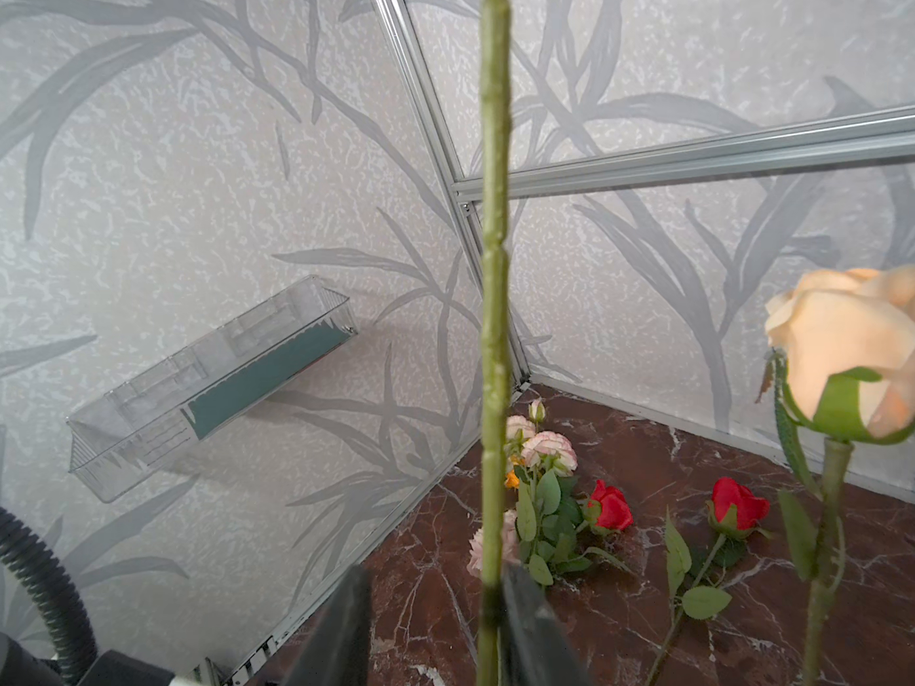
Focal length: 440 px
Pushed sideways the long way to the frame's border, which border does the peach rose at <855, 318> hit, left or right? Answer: left
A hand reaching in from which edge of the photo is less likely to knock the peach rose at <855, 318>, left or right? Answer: left
